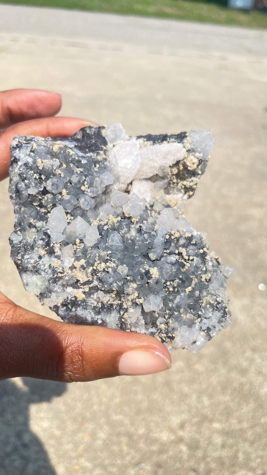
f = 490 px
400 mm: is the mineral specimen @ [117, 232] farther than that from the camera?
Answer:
No
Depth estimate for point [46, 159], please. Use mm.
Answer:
192
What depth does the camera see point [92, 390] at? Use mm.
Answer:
284
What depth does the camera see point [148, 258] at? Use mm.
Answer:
190
